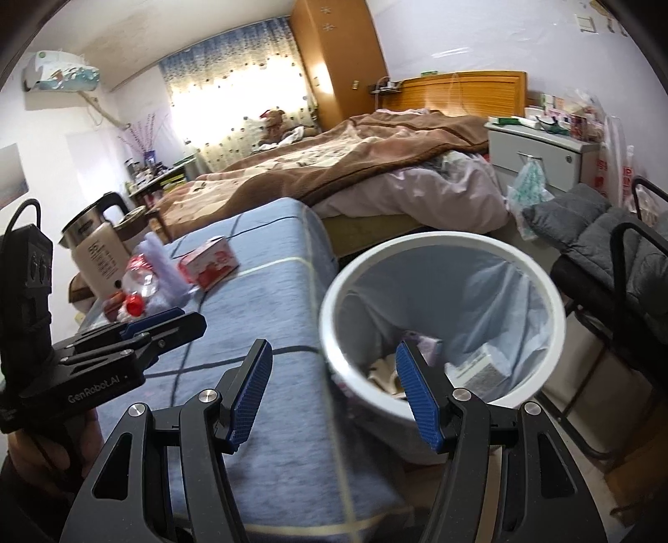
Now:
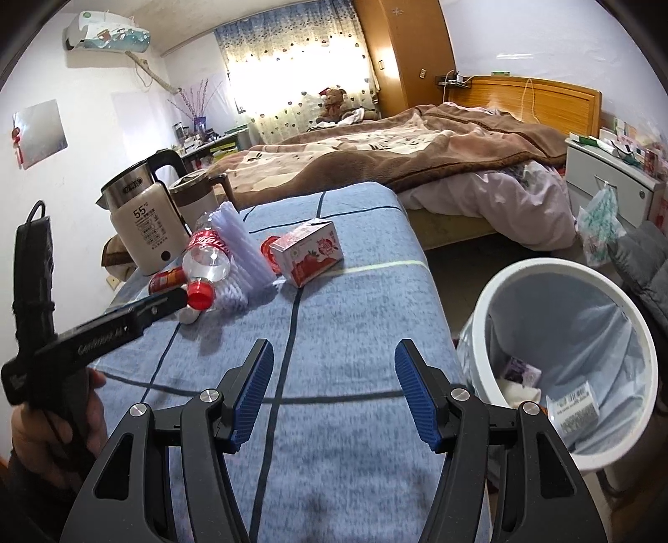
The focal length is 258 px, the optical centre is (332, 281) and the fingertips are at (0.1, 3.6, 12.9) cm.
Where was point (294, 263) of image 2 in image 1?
[198, 273]
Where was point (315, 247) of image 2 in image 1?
[213, 259]
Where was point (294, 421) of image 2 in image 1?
[187, 383]
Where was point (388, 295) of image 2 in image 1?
[264, 287]
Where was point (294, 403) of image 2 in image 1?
[189, 371]
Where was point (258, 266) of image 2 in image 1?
[174, 279]
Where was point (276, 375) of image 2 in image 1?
[182, 355]
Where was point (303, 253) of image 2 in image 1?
[204, 264]
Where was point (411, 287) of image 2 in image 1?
[282, 278]
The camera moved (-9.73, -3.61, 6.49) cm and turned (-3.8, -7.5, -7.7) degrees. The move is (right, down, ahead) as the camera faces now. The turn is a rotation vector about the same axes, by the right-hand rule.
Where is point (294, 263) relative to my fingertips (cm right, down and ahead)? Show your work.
Same point in image 1: (198, 273)
Lens distortion: too large to triangulate
Depth by eye ≈ 27.6 cm
Right of the camera = (x - centre x) × depth / focal length = (294 - 332) × 27.6 / 258 = -4.1 cm
Down from the camera = (y - centre y) × depth / focal length = (263 - 281) × 27.6 / 258 = -1.9 cm
From the fingertips = (right, down, depth) - fingertips = (-4.1, -1.9, 27.6) - (0.1, 3.6, 12.9) = (-4.2, -5.5, 14.7) cm
Would closing now pinch that exact spot? no
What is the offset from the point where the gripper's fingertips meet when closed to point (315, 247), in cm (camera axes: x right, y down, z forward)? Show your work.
Same point in image 1: (213, 259)
Lens distortion: too large to triangulate
Depth by eye ≈ 28.6 cm
Right of the camera = (x - centre x) × depth / focal length = (315 - 332) × 28.6 / 258 = -1.9 cm
Down from the camera = (y - centre y) × depth / focal length = (247 - 281) × 28.6 / 258 = -3.8 cm
From the fingertips = (right, down, depth) - fingertips = (-1.9, -3.8, 28.6) - (0.1, 3.6, 12.9) = (-2.0, -7.4, 15.7) cm
Would closing now pinch that exact spot? no
